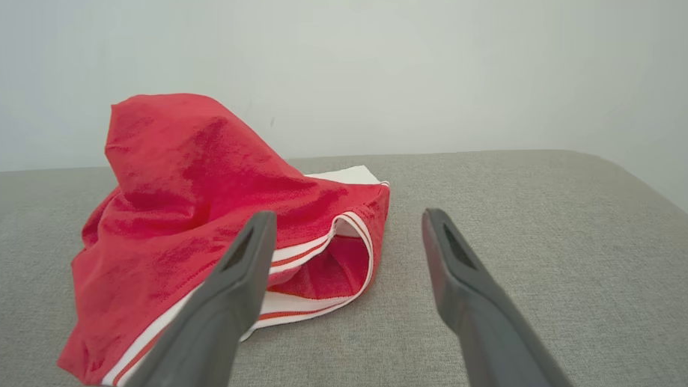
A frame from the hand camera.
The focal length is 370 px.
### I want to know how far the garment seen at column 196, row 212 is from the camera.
23.7 centimetres

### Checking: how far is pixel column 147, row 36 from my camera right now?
61.9 centimetres

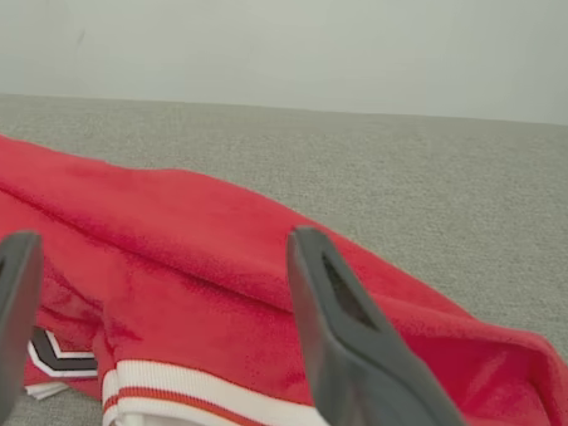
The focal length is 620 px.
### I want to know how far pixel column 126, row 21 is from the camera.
62.7 centimetres

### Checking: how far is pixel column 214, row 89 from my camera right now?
66.9 centimetres

